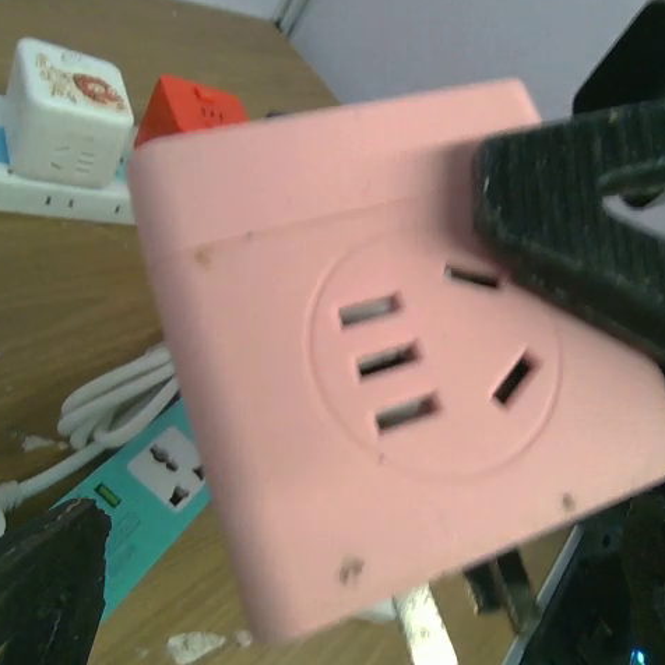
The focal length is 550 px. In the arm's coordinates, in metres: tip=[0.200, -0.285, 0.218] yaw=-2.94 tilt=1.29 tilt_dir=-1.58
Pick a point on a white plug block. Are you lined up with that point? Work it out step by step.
White plug block: at (69, 113)
Spot straight below the gripper: (364, 532)
Gap right in the image ≈ -0.112 m
Gap up in the image ≈ 0.252 m
Image right, in the arm's axes = (cos(yaw), sin(yaw)) = (cos(-2.94), sin(-2.94)) = (-0.980, -0.200)
Image up, in the arm's axes = (-sin(yaw), cos(yaw)) = (0.200, -0.980)
Move = gap right × image right + gap up × image up = -0.112 × (-0.980, -0.200) + 0.252 × (0.200, -0.980) = (0.160, -0.225) m
Goal = tip + move = (0.200, -0.285) + (0.160, -0.225) = (0.360, -0.510) m
Length of the move = √(0.160² + (-0.225)²) = 0.276 m
Lined up (within 0.02 m)? 0.276 ≥ 0.02, so no
